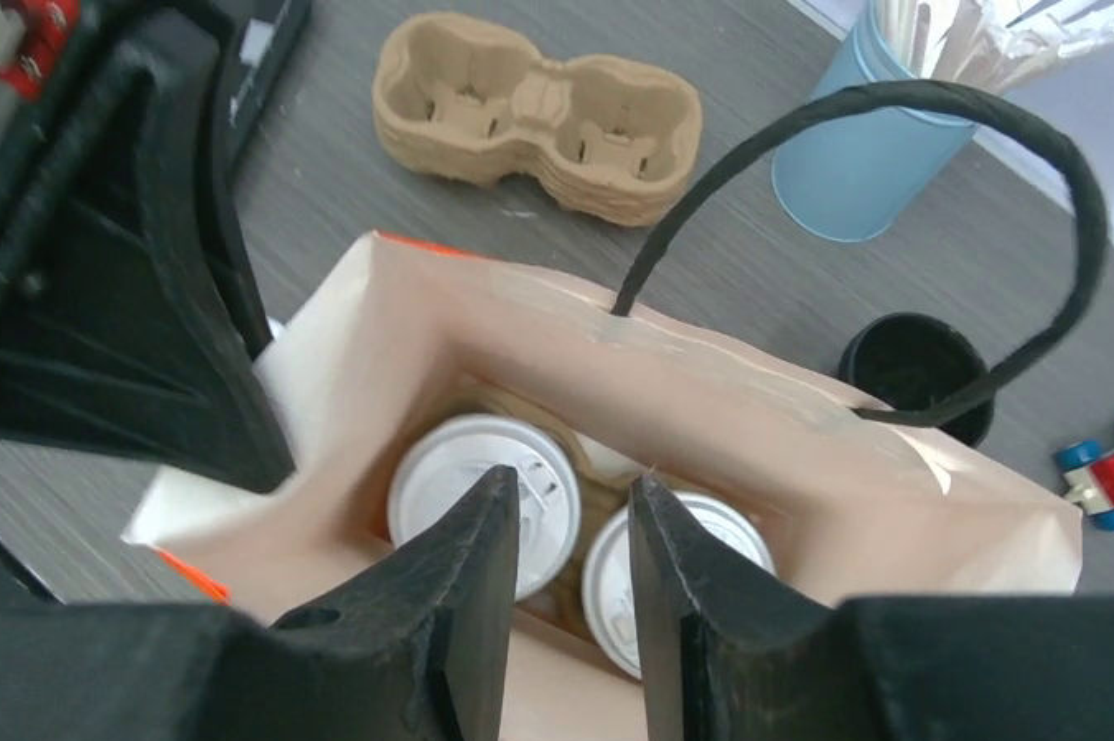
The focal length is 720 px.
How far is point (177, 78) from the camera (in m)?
0.124
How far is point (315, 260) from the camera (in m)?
0.486
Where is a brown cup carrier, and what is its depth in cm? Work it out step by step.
Location: (539, 116)
Endpoints: (375, 76), (695, 161)
Size in the image = √((695 - 375)² + (161 - 76)²) = 331 px
Physical size ≈ 21.2 cm
Distance from the camera = focal length · physical size / size in the image = 720 · 21.2 / 331 = 46.1 cm
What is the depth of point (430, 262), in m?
0.247
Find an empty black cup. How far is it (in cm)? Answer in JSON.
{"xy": [910, 363], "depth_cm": 44.1}
